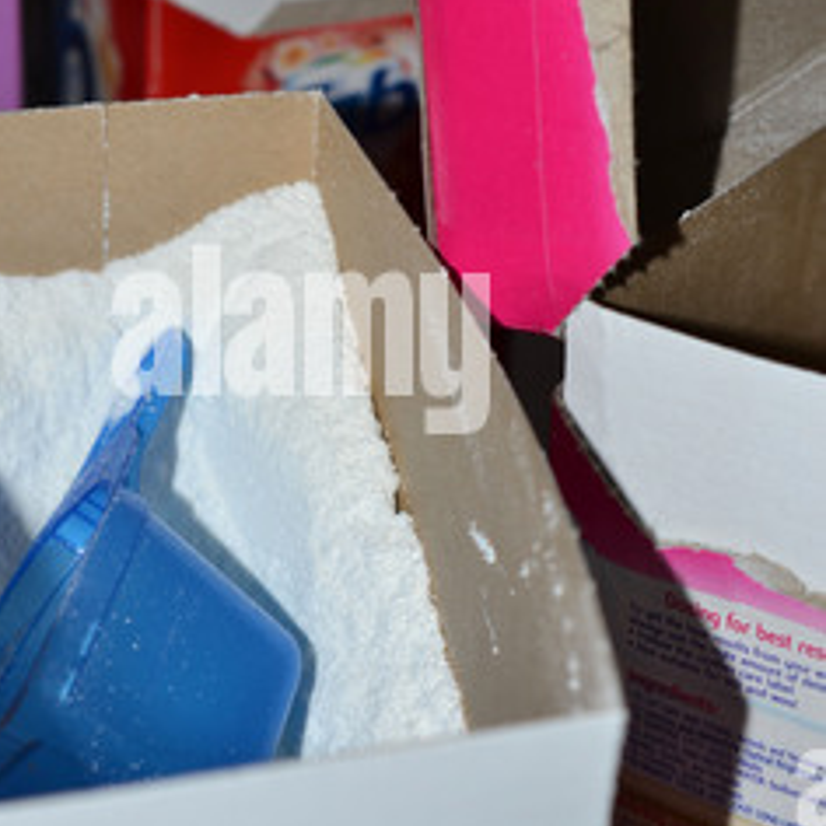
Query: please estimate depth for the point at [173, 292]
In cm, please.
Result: about 76.1 cm
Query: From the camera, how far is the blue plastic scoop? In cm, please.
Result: about 66.5 cm
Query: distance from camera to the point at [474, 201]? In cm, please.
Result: about 73.2 cm
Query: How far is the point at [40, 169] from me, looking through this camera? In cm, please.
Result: about 73.9 cm
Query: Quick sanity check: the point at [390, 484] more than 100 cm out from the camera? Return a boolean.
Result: false
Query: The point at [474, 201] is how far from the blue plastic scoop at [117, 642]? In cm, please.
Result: about 13.7 cm
